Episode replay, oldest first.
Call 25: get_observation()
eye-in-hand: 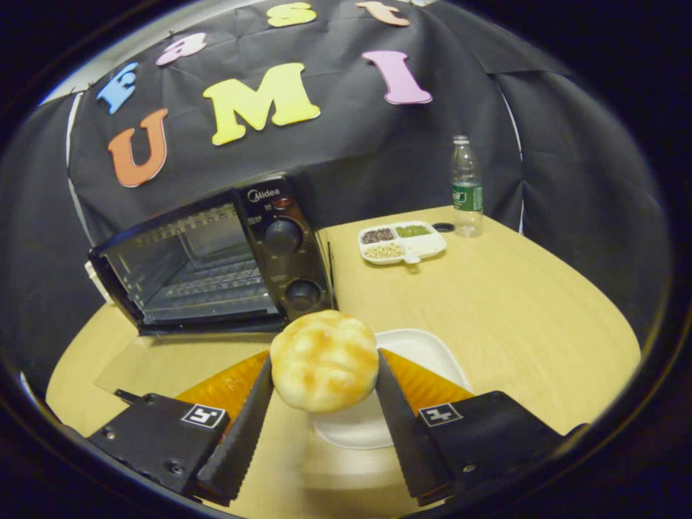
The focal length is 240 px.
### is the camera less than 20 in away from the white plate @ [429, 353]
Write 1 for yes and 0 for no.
1

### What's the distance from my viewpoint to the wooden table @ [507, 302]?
About 9.8 in.

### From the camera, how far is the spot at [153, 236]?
About 8.3 in.

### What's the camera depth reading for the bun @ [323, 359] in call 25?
About 4.4 in.

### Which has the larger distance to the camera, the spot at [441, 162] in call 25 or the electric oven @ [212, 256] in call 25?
The spot at [441, 162] in call 25.

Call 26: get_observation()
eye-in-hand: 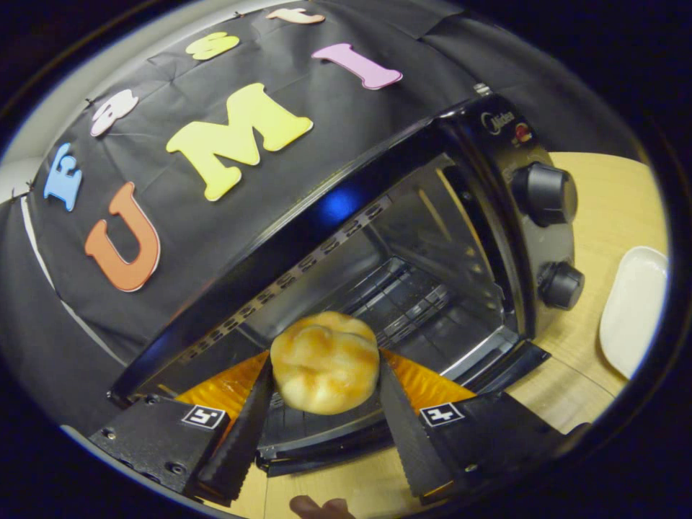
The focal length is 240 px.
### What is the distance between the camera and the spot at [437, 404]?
About 2.9 in.

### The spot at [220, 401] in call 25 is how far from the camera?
About 2.8 in.

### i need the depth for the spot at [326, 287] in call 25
About 10.1 in.

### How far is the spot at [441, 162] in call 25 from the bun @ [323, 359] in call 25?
About 29.9 in.

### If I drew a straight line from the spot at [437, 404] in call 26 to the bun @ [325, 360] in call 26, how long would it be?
About 2.5 in.

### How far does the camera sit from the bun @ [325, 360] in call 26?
About 4.3 in.

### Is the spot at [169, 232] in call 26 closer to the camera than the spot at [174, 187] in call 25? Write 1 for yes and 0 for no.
1

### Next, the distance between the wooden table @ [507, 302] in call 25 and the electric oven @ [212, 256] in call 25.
About 21.5 in.

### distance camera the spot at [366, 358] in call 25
About 4.7 in.

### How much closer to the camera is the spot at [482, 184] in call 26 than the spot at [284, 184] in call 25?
4.2 in.

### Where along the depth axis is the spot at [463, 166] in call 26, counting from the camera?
About 3.2 in.

